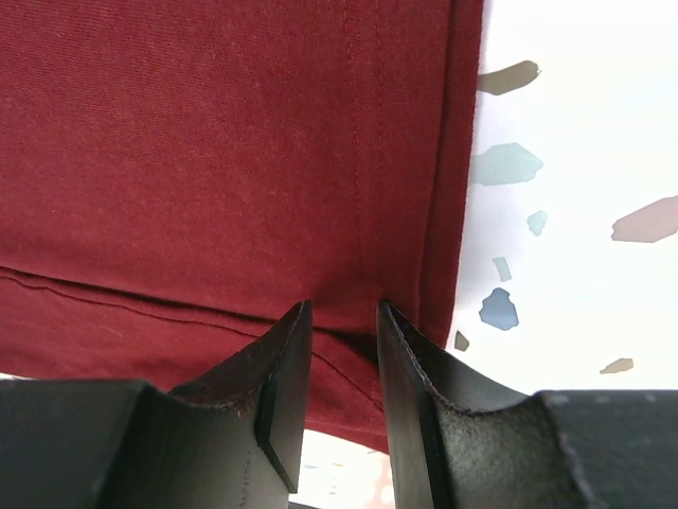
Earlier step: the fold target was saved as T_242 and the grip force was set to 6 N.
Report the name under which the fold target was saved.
T_242
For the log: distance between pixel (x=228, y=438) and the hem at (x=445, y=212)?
8.1 centimeters
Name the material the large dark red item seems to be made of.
Woven fabric
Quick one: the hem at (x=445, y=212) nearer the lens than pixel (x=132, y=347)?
Yes
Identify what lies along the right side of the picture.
It is a white surface with a pattern of scattered coloured, stone-like flecks.
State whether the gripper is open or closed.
Partly open
